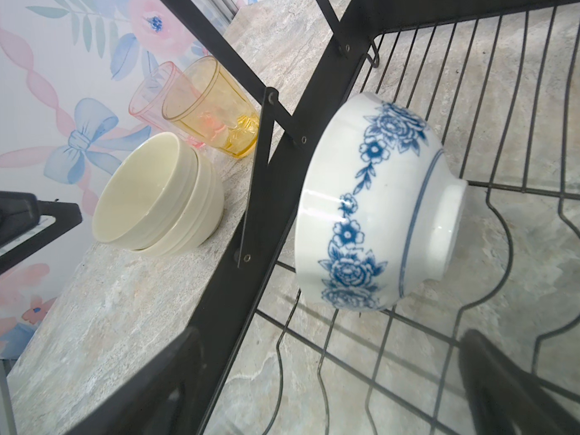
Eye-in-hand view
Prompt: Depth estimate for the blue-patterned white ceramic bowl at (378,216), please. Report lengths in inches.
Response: It's 4.3 in away.

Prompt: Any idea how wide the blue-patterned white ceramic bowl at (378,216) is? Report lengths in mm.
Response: Maybe 68 mm.

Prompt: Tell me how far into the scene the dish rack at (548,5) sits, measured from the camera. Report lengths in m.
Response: Its depth is about 0.211 m.

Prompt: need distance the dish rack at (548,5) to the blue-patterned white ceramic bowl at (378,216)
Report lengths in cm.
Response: Best guess: 22.6 cm.

